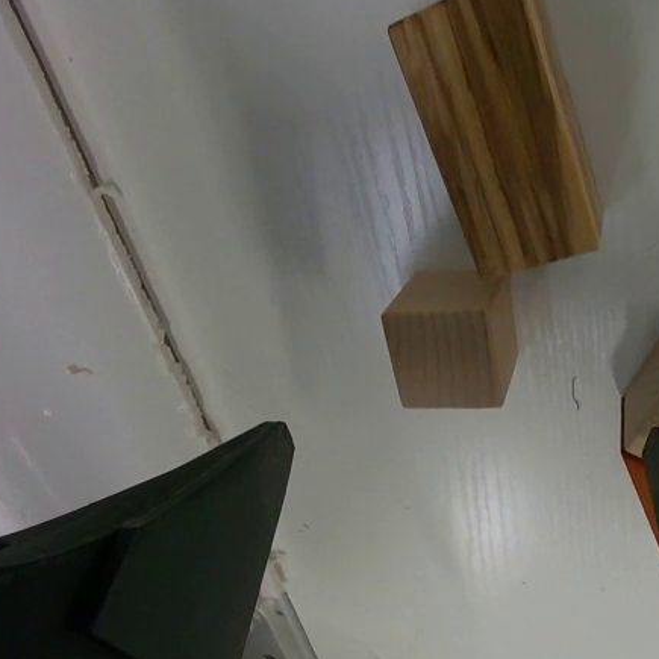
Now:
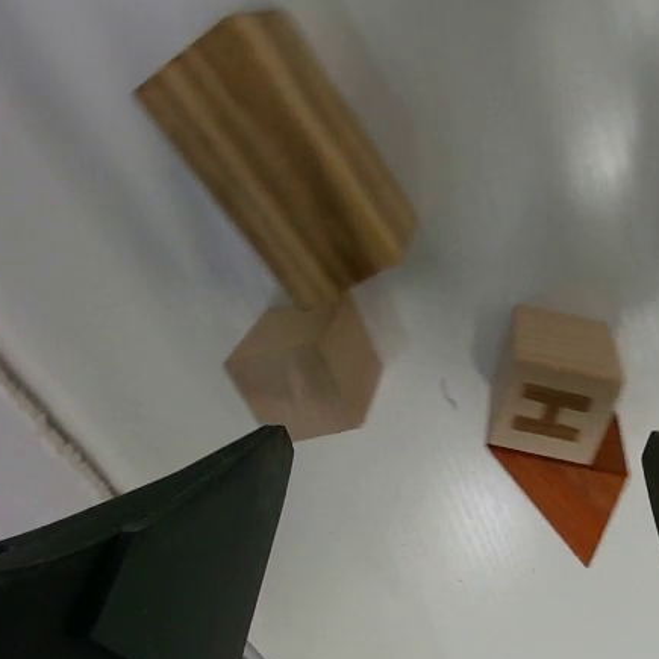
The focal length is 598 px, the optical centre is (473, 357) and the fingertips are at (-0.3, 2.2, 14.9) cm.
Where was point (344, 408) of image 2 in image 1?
[490, 384]
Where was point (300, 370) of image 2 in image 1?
[460, 338]
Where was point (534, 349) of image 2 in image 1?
out of view
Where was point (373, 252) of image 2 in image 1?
[576, 235]
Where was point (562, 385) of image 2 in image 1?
out of view
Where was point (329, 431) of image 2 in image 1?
[467, 404]
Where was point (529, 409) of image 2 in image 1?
out of view
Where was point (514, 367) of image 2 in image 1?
out of view
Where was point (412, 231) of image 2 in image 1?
[601, 225]
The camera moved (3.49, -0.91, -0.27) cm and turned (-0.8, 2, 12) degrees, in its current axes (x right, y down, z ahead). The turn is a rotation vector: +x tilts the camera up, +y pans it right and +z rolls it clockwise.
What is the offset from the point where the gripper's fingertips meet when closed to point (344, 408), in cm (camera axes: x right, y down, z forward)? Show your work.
In image 1: (490, 384)
Lens distortion: small
With the camera's turn undone = (490, 384) rotated by (0.8, -2, -12) degrees = (474, 374)
Parallax in x = 474 - 344 = 130 px
Pixels from centre = 474 - 473 = 1 px
Depth = (focal length * move right - pixels from centre * move ahead) / parallax = (598 * 3.49 - 1 * (-0.27)) / 130 = (2087.02 - (-0.27)) / 130 = 2087.29 / 130 = 16.1 cm
Right of the camera = (x - centre x) * depth / focal length = (344 - 473) * 16.1 / 598 = -3.5 cm
Down from the camera = (y - centre y) * depth / focal length = (408 - 357) * 16.1 / 598 = 1.4 cm
From the fingertips = (right, down, depth) - fingertips = (-3.5, 1.4, 16.1) - (-0.3, 2.2, 14.9) = (-3.2, -0.8, 1.2) cm
Would the fingertips close on that exact spot? maybe
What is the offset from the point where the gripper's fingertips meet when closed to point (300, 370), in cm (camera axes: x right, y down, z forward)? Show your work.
In image 1: (460, 338)
Lens distortion: small
With the camera's turn undone = (460, 338) rotated by (0.8, -2, -12) degrees = (435, 335)
Parallax in x = 435 - 300 = 135 px
Pixels from centre = 435 - 473 = -38 px
Depth = (focal length * move right - pixels from centre * move ahead) / parallax = (598 * 3.49 - (-38) * (-0.27)) / 135 = (2087.02 - 10.26) / 135 = 2076.76 / 135 = 15.4 cm
Right of the camera = (x - centre x) * depth / focal length = (300 - 473) * 15.4 / 598 = -4.5 cm
Down from the camera = (y - centre y) * depth / focal length = (370 - 357) * 15.4 / 598 = 0.3 cm
From the fingertips = (right, down, depth) - fingertips = (-4.5, 0.3, 15.4) - (-0.3, 2.2, 14.9) = (-4.2, -1.9, 0.5) cm
Would the fingertips close on that exact spot? no
